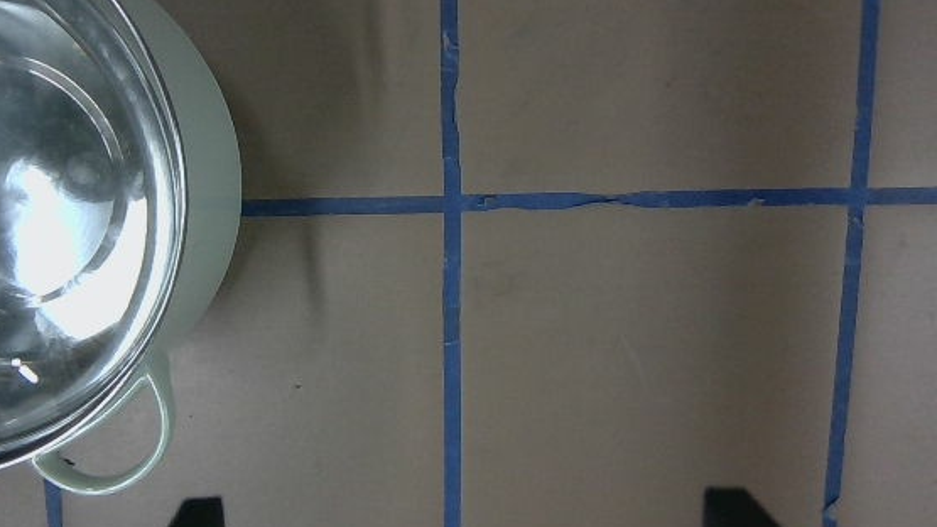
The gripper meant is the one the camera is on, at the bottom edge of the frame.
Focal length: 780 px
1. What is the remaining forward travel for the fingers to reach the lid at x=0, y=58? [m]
About 0.24 m.
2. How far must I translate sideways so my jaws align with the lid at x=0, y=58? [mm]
Left 211 mm.
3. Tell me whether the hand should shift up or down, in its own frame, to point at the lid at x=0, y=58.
Up.
